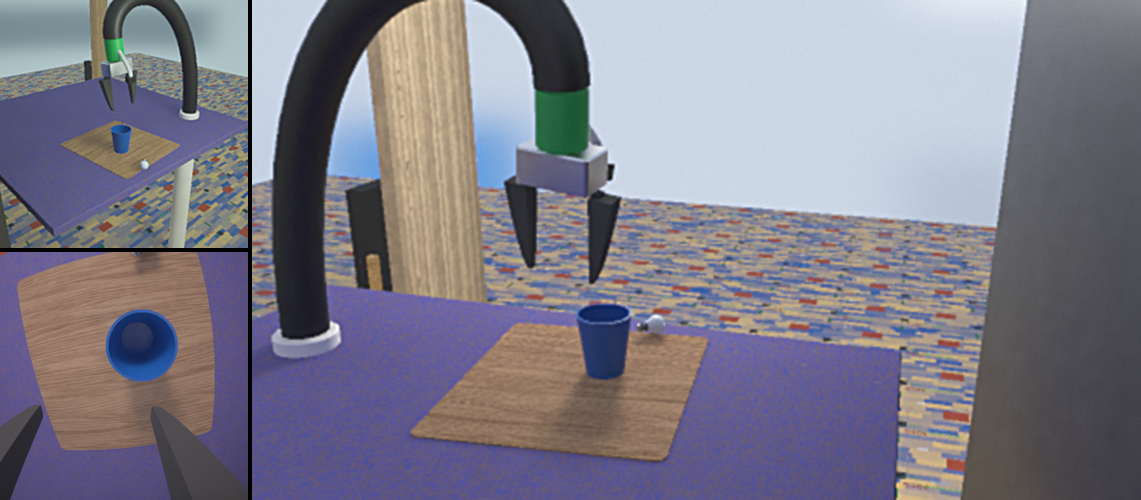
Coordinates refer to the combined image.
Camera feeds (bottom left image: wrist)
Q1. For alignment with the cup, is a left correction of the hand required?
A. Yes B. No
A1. B

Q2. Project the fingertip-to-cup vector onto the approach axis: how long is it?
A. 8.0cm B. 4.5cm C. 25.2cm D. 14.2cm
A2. D

